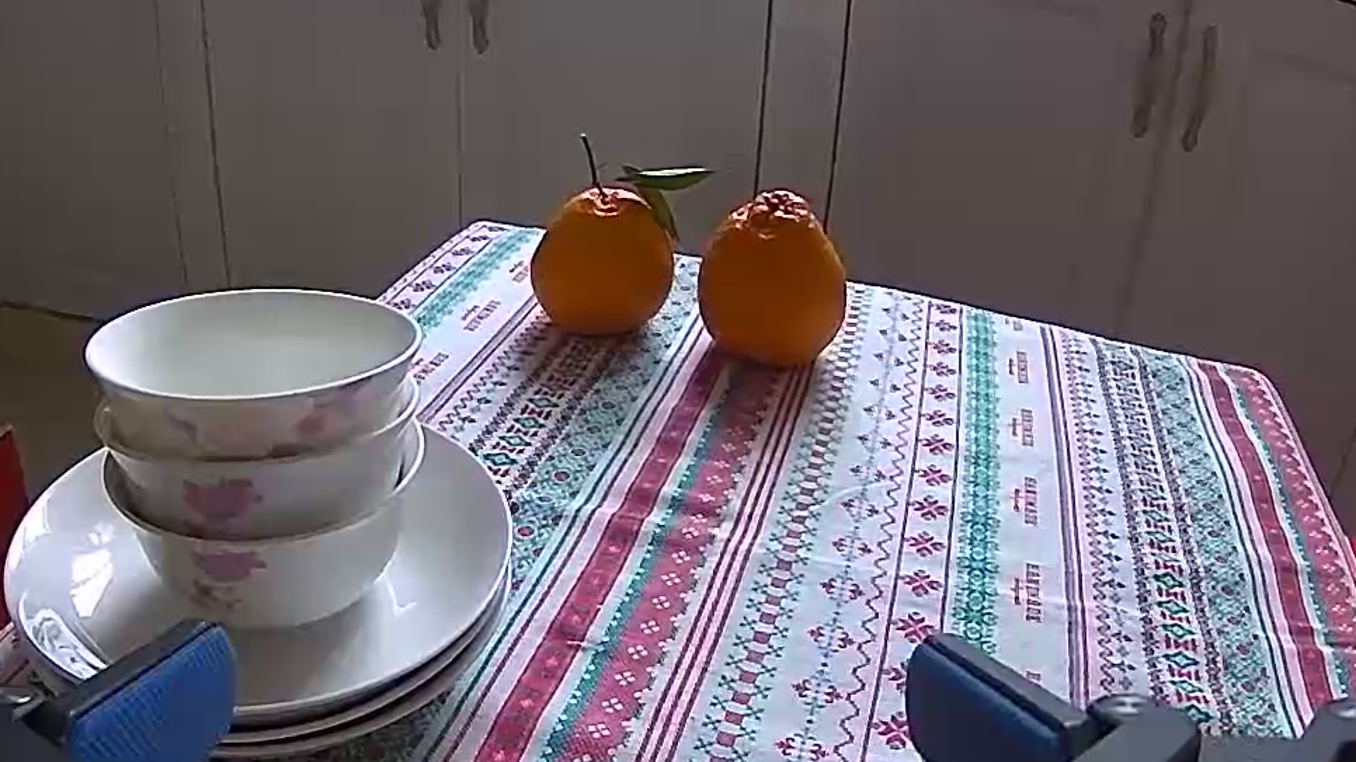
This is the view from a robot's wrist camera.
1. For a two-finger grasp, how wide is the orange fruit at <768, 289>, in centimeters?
Maybe 8.0 centimeters.
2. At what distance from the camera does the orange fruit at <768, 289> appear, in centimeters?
About 52.9 centimeters.
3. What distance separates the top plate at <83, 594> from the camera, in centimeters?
34.3 centimeters or so.
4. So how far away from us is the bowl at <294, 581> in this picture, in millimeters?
It's about 309 millimeters away.
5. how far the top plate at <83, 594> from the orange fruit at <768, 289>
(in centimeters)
Approximately 35.6 centimeters.
